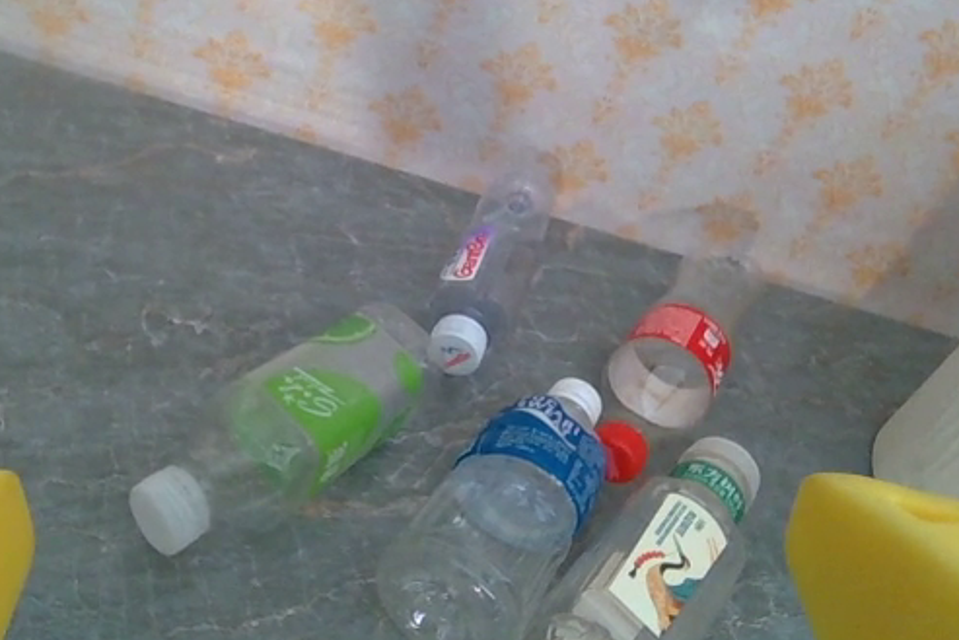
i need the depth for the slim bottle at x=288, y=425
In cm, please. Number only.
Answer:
33.0
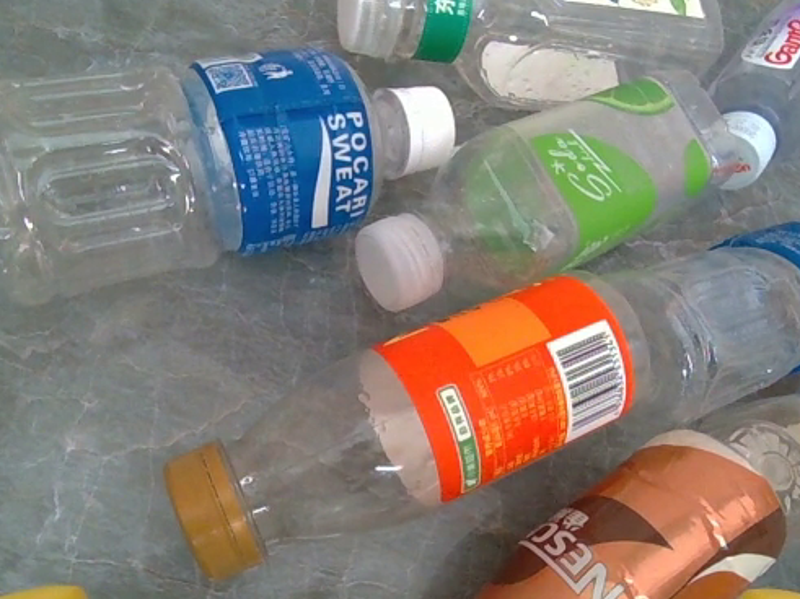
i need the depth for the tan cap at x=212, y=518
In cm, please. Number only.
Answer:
17.6
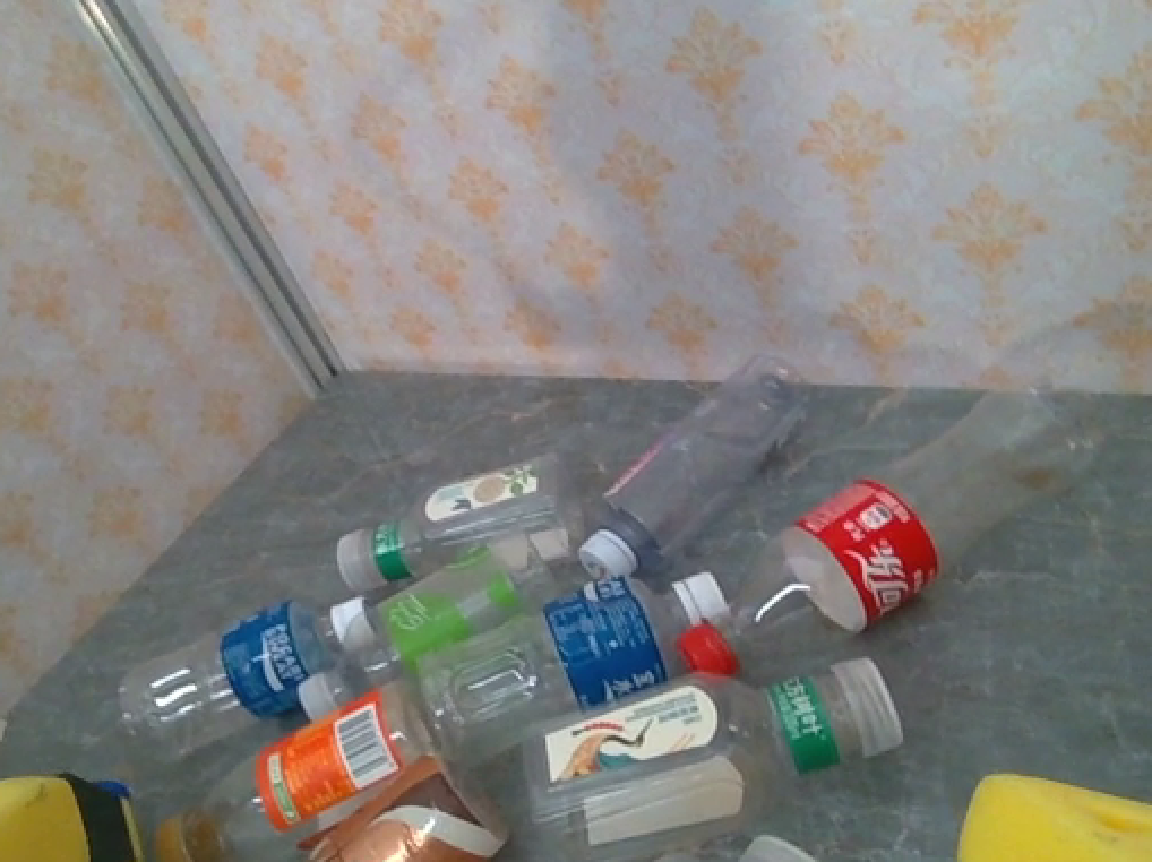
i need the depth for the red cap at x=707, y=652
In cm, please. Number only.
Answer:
42.4
